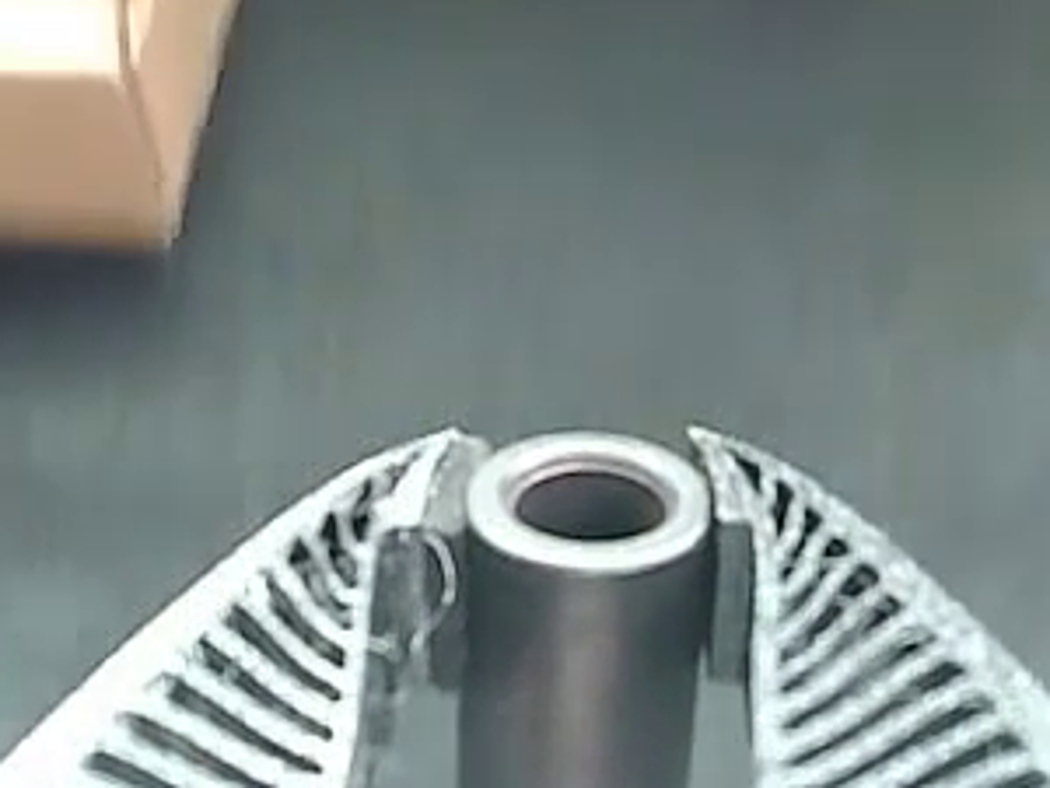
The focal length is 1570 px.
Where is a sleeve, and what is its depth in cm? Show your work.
Position in the image: (579, 747)
Edge pixels: (456, 683), (698, 690)
Size in pixels = √((698 - 456)² + (690 - 683)²) = 242 px
Actual size ≈ 1.9 cm
Depth = focal length · actual size / size in pixels = 1570 · 1.9 / 242 = 12.3 cm
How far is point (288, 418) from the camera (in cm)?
24.3
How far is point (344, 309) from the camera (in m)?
0.257
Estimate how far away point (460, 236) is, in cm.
27.0
